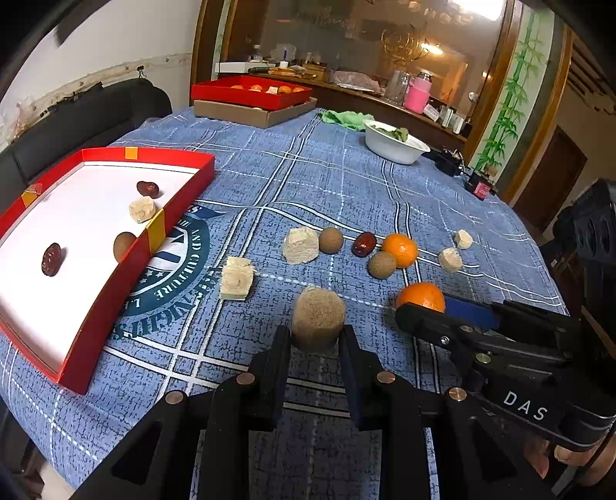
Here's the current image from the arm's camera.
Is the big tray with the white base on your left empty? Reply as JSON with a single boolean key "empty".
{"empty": false}

The green rag at pixel 347,117 is less than 95cm from camera, true? (yes/no)
yes

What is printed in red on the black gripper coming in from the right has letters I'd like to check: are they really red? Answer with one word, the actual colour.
White

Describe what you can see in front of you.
A table covered with a blue patterned cloth has small brown, orange and beige items scattered over it, with a red-rimmed tray on the left and a red box and a bowl towards the back. My black gripper is holding a roundish beige object, and another black gripper reaches in from the right with an orange item at its tips. Behind the table are a dark seat and a counter with assorted things on it.

